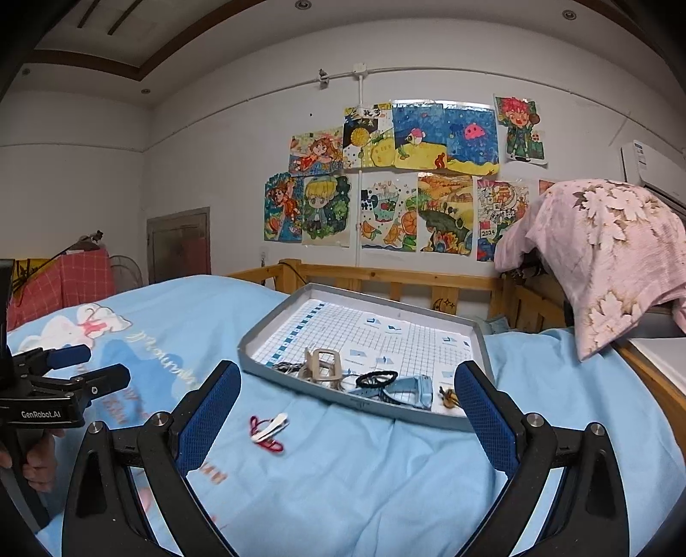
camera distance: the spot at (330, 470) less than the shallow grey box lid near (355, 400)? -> yes
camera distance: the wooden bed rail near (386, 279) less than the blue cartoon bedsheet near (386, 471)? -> no
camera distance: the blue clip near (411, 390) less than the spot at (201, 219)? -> yes
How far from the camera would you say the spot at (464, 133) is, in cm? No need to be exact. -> about 95 cm
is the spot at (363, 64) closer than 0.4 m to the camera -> no
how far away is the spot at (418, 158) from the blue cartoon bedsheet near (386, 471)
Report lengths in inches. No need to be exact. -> about 46 in
